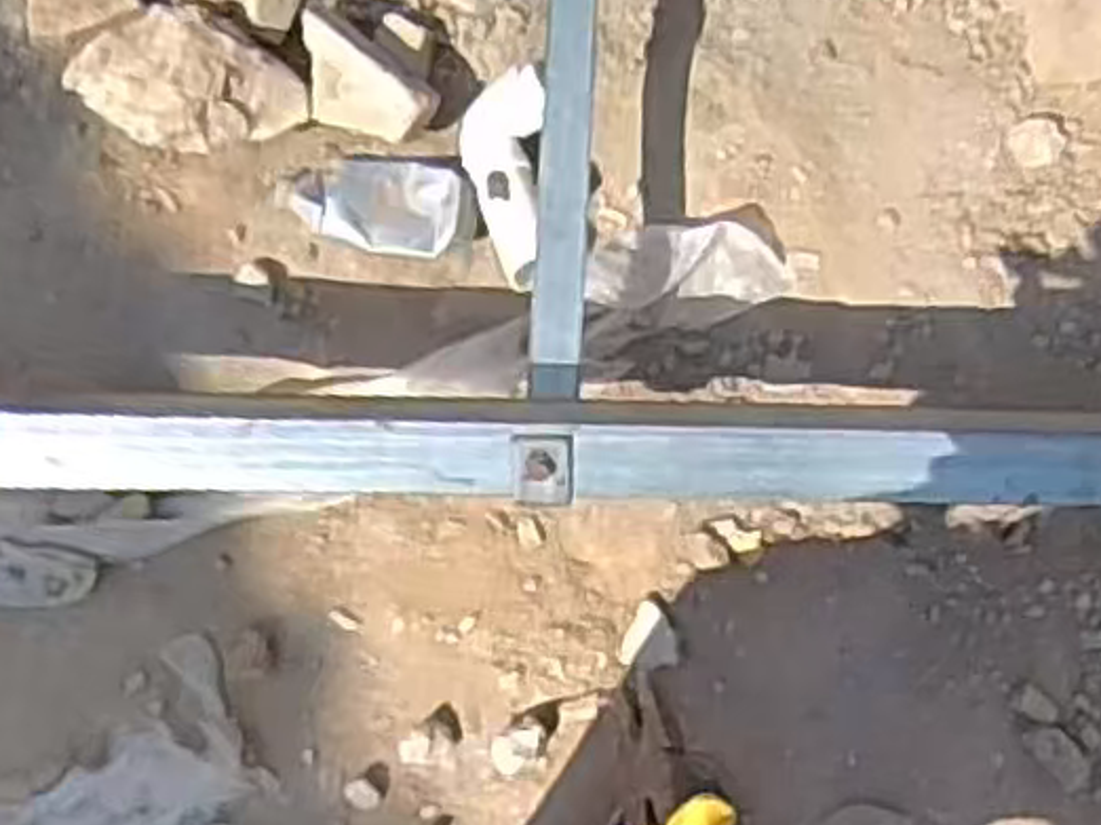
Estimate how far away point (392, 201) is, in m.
1.18
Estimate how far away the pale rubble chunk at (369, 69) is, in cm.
118.8
